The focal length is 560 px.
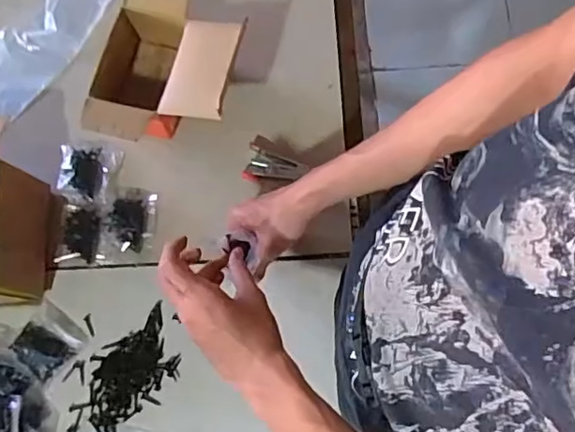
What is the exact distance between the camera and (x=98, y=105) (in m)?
0.618

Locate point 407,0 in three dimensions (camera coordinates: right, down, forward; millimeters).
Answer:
(344, -617, 1615)

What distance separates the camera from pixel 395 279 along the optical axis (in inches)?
14.32

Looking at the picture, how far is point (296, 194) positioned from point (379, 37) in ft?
3.788

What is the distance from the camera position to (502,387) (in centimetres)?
28.7

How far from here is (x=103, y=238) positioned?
2.167ft

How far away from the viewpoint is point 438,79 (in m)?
1.553

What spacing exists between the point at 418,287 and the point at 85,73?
55.9cm

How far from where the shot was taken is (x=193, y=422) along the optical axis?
2.022ft

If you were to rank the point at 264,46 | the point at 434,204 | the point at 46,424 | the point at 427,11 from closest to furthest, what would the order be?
the point at 434,204, the point at 46,424, the point at 264,46, the point at 427,11

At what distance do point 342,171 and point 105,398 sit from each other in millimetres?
367

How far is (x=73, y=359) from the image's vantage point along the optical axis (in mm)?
634

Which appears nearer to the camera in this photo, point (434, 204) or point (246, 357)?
point (434, 204)

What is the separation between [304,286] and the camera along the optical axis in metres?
0.646

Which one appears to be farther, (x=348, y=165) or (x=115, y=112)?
(x=115, y=112)

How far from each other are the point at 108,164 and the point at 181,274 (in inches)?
11.82

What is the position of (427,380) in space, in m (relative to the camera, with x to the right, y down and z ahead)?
(0.082, 0.097, 0.331)

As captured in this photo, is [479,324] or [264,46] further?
[264,46]

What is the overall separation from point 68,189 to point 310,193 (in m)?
0.316

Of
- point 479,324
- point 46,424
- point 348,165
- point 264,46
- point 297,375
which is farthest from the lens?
point 264,46

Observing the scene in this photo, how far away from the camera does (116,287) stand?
2.162 feet

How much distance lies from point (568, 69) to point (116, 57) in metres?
0.511

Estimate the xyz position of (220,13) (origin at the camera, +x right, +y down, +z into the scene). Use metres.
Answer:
(-0.086, -0.261, 0.727)
